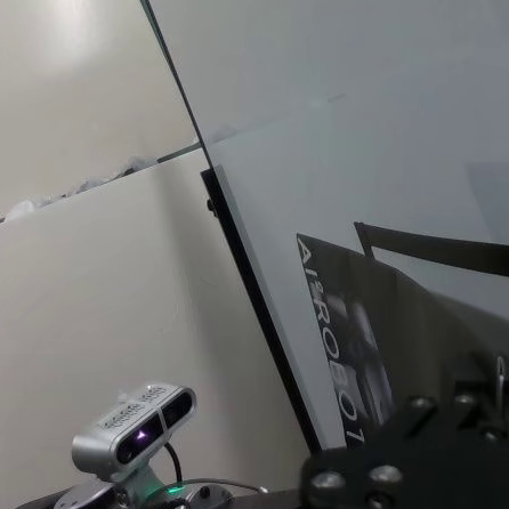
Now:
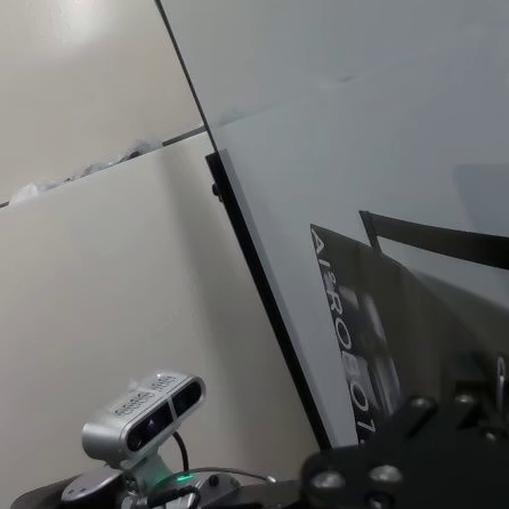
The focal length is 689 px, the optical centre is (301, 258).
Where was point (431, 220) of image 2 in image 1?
[424, 230]
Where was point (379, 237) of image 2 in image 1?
[373, 247]
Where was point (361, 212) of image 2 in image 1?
[355, 224]
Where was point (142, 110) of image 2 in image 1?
[135, 127]
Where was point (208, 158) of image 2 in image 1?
[203, 174]
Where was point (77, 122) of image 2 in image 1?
[71, 139]
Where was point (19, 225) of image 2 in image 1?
[16, 240]
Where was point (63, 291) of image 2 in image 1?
[58, 305]
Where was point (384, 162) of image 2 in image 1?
[378, 176]
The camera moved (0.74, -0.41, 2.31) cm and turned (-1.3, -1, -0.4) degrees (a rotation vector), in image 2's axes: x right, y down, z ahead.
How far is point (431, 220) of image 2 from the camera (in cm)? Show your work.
Match in image 1: (424, 230)
Lens distortion: small
With the camera's turn undone = (424, 230) rotated by (1.3, 1, 0.4) degrees = (437, 215)
Parallax in x = 437 − 431 = 6 px, too small to triangulate
Depth by eye ≈ 35.6 cm
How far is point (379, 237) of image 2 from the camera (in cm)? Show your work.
Match in image 1: (373, 247)
Lens distortion: small
With the camera's turn undone = (373, 247) rotated by (1.3, 1, 0.4) degrees = (385, 232)
Parallax in x = 385 − 379 = 6 px, too small to triangulate
Depth by eye ≈ 44.2 cm
